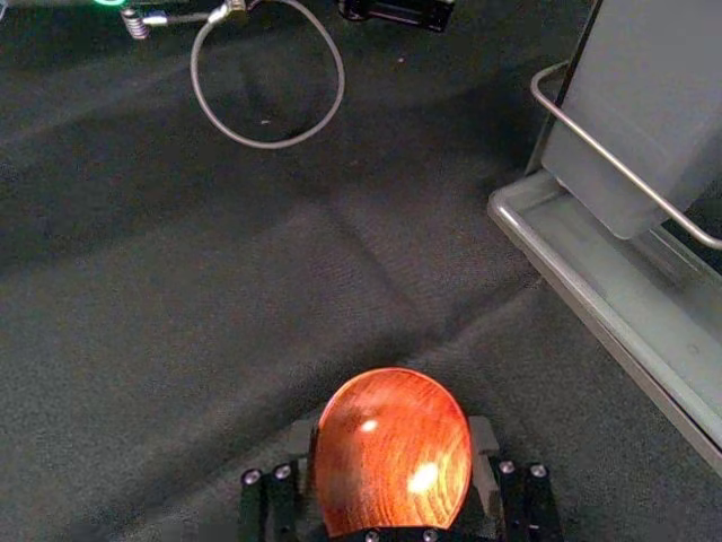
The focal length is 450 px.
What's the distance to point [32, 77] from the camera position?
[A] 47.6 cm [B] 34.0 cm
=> [B] 34.0 cm
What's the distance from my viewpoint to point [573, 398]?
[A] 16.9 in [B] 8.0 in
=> [B] 8.0 in
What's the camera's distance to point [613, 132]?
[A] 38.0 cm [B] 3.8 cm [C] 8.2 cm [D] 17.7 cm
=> [D] 17.7 cm
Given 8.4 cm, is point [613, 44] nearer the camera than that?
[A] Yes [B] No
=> [B] No
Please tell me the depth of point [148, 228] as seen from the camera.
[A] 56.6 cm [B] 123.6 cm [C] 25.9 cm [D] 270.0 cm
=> [C] 25.9 cm
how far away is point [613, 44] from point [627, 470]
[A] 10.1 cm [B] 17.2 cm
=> [B] 17.2 cm
